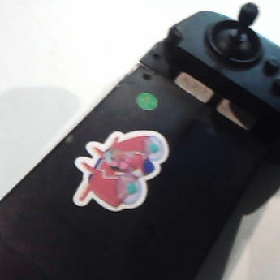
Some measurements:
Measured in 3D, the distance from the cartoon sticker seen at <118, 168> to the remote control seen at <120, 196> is 0.014 meters.
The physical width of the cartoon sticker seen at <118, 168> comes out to 0.035 meters.
